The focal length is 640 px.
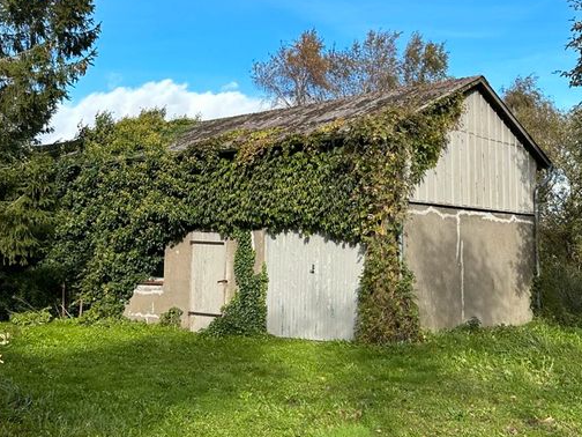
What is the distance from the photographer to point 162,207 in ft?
49.8

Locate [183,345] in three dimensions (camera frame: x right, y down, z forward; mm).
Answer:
(-1904, 2287, 12105)

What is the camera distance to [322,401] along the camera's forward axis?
7591 mm

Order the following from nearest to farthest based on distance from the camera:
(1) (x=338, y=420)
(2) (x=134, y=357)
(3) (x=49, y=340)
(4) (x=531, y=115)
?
(1) (x=338, y=420)
(2) (x=134, y=357)
(3) (x=49, y=340)
(4) (x=531, y=115)

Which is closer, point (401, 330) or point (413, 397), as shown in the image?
point (413, 397)

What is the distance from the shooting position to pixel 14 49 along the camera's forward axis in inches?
625

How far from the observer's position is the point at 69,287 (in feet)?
55.5

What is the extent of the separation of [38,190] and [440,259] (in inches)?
363

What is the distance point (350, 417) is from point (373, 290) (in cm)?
481

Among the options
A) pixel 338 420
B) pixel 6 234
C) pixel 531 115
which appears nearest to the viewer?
pixel 338 420

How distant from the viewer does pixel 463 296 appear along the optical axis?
41.9 ft

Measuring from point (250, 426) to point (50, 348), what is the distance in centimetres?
635

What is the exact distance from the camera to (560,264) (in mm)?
18136

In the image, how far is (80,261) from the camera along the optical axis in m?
16.6

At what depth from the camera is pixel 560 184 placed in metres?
24.9

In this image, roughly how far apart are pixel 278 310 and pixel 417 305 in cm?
298

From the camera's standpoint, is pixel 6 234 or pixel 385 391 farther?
pixel 6 234

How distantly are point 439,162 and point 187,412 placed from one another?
7495 mm

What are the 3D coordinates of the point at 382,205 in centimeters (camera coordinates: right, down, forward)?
(168, -24, 1144)

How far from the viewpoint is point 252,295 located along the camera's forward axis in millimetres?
13541

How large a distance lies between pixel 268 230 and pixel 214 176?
1.92 meters

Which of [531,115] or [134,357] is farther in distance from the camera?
[531,115]

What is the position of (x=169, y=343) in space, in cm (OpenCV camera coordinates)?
(-217, 229, 1226)
